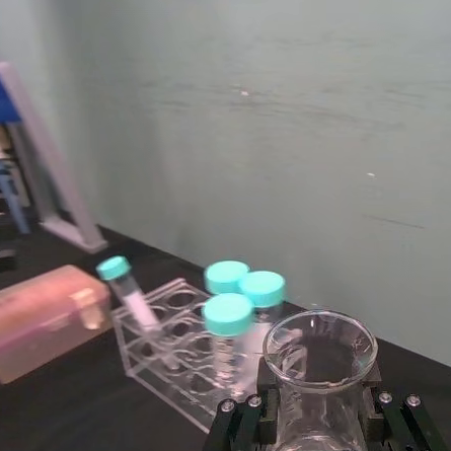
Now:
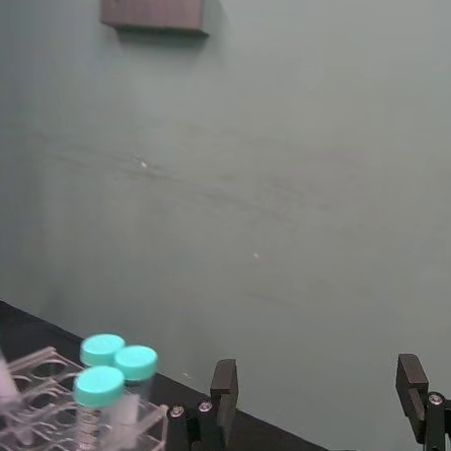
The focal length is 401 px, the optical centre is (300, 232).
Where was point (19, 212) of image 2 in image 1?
[142, 160]
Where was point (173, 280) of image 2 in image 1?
[288, 210]
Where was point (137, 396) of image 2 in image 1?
[268, 325]
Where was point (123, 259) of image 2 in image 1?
[238, 195]
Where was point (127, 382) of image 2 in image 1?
[256, 310]
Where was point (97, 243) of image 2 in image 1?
[213, 181]
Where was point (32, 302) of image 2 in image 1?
[167, 243]
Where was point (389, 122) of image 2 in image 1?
out of view
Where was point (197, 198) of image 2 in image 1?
[302, 120]
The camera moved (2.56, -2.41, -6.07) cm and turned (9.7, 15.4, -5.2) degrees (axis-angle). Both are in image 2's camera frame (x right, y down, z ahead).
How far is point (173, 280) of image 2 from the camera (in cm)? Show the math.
Match in image 1: (288, 210)
Lens distortion: small
Corrected for the turn = (288, 210) rotated by (-9.7, -15.4, 5.2) degrees = (175, 273)
Disparity in y = 273 − 280 = -7 px, too small to triangulate
Depth by eye ≈ 94.5 cm
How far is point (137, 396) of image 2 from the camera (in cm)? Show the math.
Match in image 1: (268, 325)
Lens distortion: small
Corrected for the turn = (268, 325) rotated by (-9.7, -15.4, 5.2) degrees = (136, 400)
Disparity in y = 400 − 396 = 4 px, too small to triangulate
Depth by eye ≈ 33.1 cm
